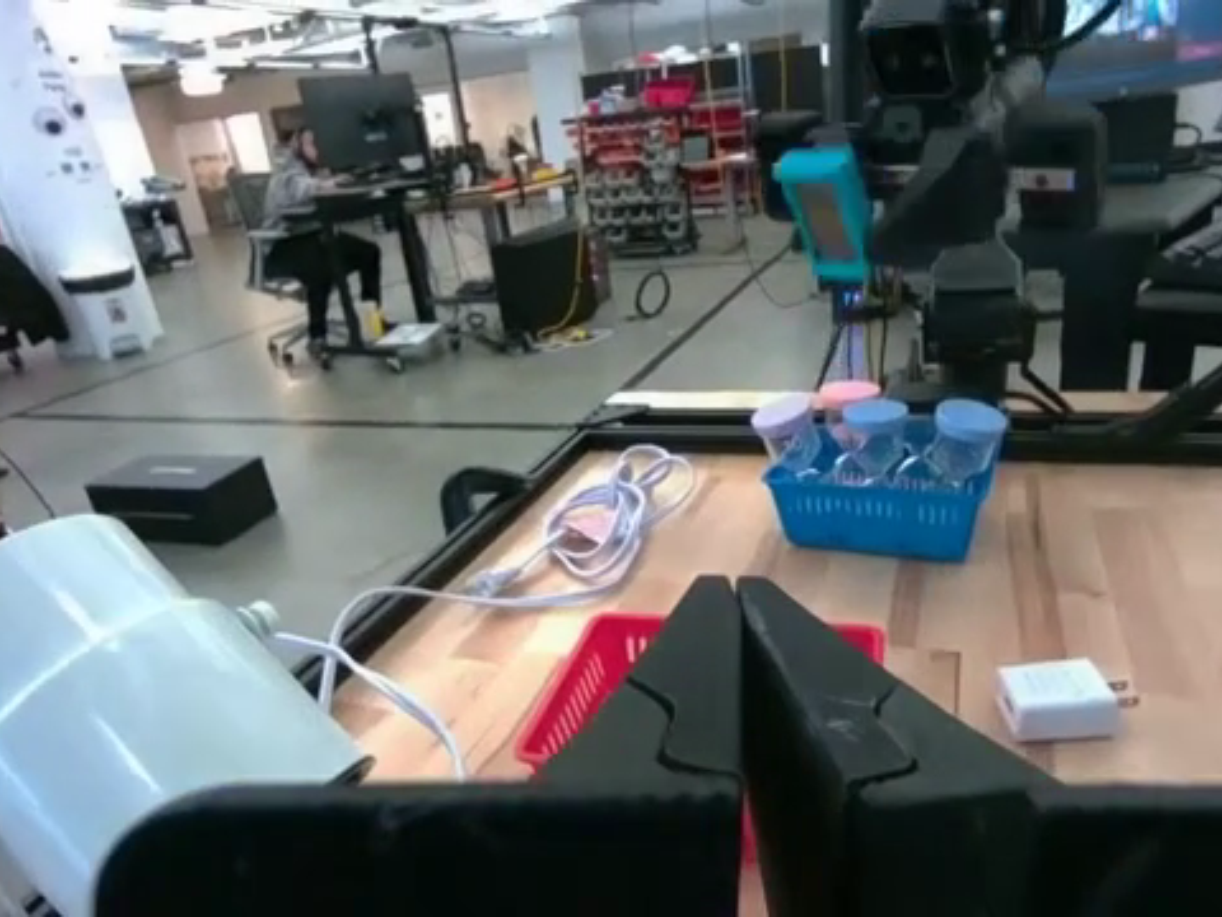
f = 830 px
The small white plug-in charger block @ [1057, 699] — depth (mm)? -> 395 mm
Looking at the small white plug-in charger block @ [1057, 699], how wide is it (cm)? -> 5.4 cm
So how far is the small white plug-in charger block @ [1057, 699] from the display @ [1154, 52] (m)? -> 1.089 m
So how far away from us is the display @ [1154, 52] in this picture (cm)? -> 110.7 cm
